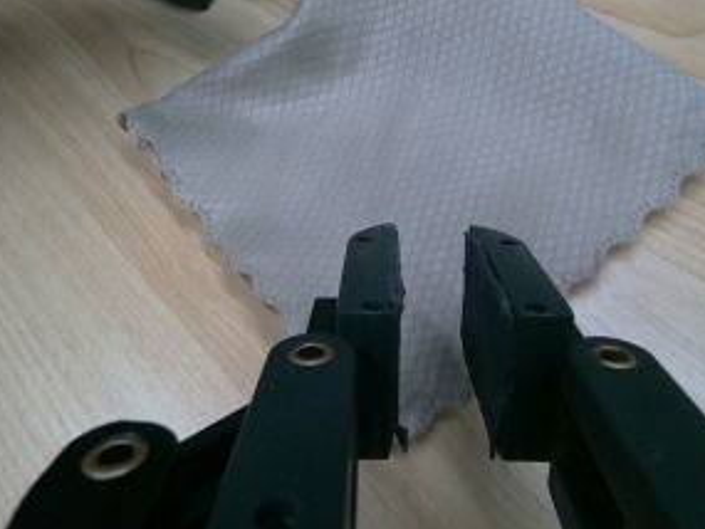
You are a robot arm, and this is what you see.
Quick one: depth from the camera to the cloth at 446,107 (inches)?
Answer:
6.0 in.
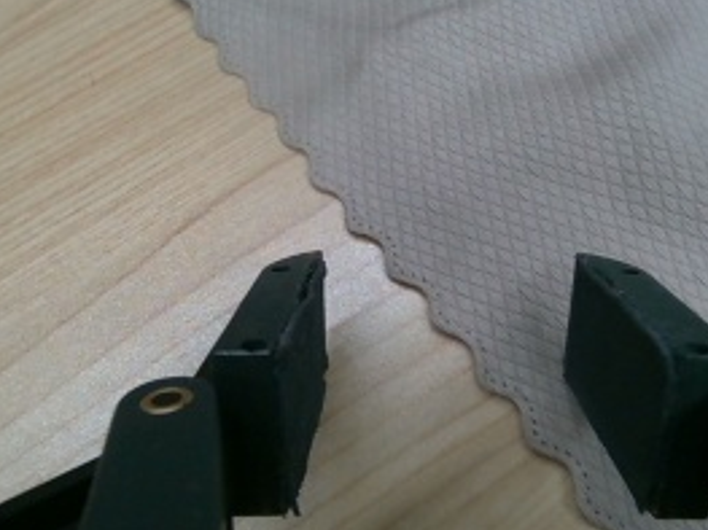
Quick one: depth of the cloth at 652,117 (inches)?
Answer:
5.0 in.
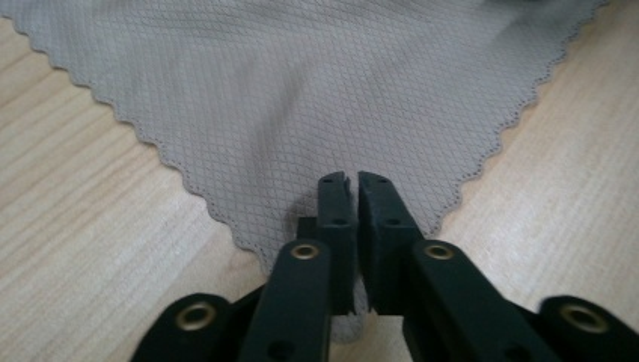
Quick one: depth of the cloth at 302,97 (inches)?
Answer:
5.0 in.
